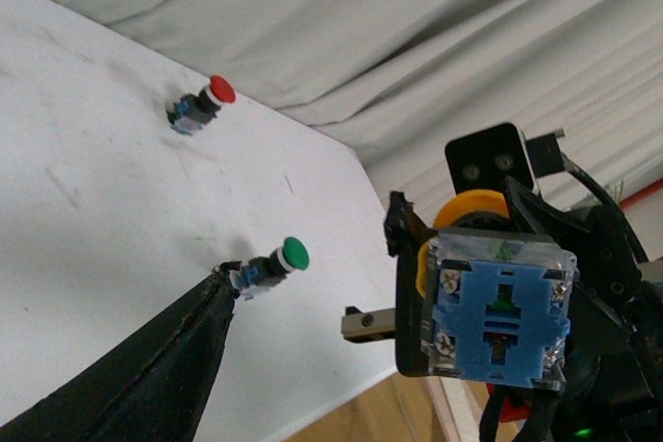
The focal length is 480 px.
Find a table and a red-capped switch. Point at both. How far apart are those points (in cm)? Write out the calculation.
Table: at (84, 217), depth: about 38.7 cm
Red-capped switch: at (201, 104), depth: about 54.7 cm
Gap across the image: about 12.1 cm
Depth gap = 54.7 - 38.7 = 16.0 cm
Distance = sqrt(gap across the image^2 + depth gap^2) = sqrt(12.1^2 + 16.0^2) = 20.1 cm
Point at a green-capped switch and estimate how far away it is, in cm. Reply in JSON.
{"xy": [269, 267], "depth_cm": 49.3}
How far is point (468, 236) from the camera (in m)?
0.125
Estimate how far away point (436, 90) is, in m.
0.950
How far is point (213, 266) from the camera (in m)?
0.492
